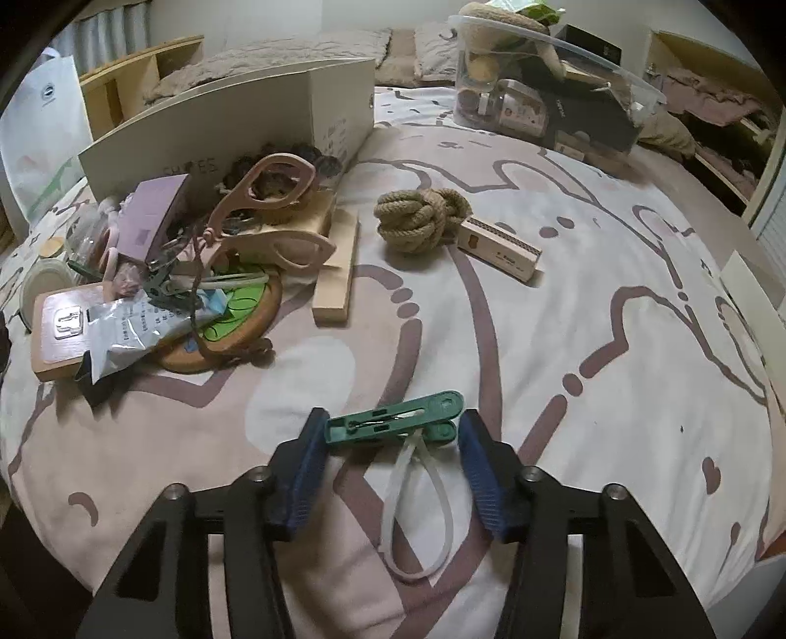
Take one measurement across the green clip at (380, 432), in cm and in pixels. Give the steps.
Physical span ≈ 5.0 cm
Edge pixels: (331, 444), (459, 414)
Span in pixels = √((459 − 331)² + (444 − 414)²) = 131 px
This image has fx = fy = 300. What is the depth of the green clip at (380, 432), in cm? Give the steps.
Depth = focal length × physical span ÷ span in pixels = 300 × 5.0 ÷ 131 = 11.5 cm
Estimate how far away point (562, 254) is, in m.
0.204
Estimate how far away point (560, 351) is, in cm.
14.9
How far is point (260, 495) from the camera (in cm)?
6.7
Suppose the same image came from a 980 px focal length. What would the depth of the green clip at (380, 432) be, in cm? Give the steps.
Depth = focal length × physical span ÷ span in pixels = 980 × 5.0 ÷ 131 = 37.4 cm
